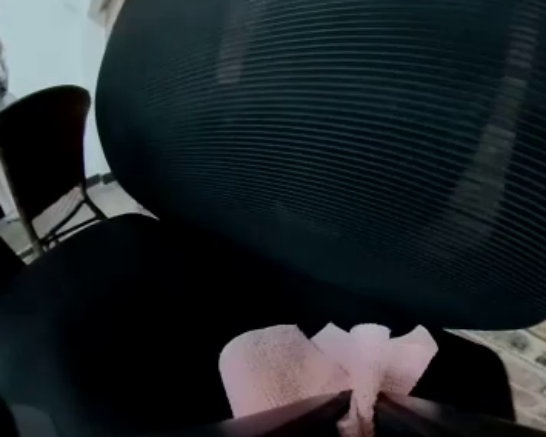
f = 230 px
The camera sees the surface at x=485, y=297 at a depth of 9.9 cm.
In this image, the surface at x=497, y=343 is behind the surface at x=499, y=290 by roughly 12.2 cm.
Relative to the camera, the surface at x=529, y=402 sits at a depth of 16.6 cm.
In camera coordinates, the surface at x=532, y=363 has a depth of 16.7 cm.
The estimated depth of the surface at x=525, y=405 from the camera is 17.3 cm.
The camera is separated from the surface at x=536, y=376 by 16.1 cm.
